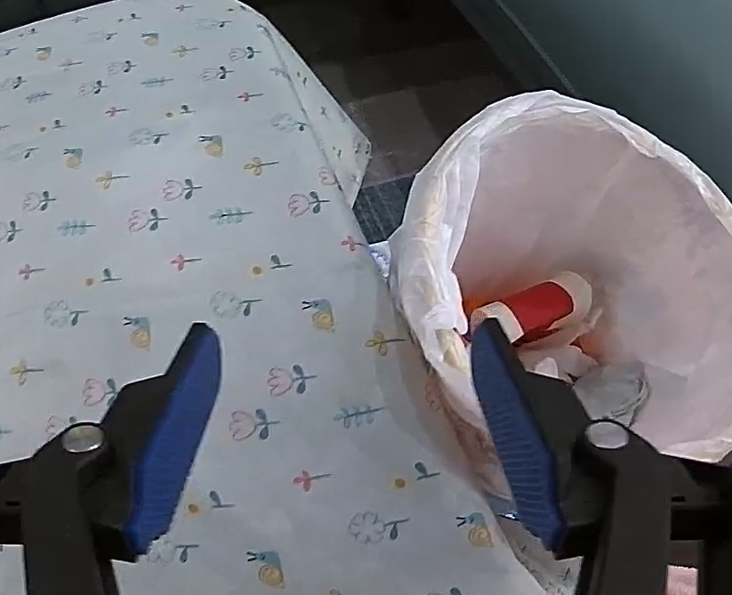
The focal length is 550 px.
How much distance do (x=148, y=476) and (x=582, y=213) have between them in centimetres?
40.9

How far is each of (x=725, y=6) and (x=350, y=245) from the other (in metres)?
0.68

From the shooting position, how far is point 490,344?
0.372 feet

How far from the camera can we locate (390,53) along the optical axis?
3.455ft

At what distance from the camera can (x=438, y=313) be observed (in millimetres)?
263

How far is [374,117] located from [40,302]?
80.1 cm

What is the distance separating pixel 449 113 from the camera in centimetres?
99.3

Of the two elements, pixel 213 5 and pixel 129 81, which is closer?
pixel 129 81

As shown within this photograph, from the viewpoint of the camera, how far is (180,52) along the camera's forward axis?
1.246ft

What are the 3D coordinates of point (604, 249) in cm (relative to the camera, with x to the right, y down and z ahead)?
(20.2, -3.4, 43.4)

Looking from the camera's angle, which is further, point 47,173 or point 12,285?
point 47,173

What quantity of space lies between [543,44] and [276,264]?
1.761ft

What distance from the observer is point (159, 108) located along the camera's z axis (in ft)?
1.15

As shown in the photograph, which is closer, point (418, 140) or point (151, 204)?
point (151, 204)

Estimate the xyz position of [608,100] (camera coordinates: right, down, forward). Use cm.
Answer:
(29.1, -21.9, 57.2)

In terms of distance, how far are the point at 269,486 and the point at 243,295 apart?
105 millimetres

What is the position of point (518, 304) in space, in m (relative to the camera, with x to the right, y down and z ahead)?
(0.122, 0.008, 0.433)

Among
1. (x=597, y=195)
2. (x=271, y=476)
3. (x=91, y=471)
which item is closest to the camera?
(x=91, y=471)

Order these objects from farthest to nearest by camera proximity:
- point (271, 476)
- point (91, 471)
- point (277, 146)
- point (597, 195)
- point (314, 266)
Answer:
point (597, 195) > point (277, 146) > point (314, 266) > point (271, 476) > point (91, 471)

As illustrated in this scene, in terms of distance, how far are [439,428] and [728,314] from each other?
22.9cm

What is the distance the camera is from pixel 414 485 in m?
0.26

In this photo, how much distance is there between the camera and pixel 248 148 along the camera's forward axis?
1.118 feet

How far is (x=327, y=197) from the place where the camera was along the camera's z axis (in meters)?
0.33
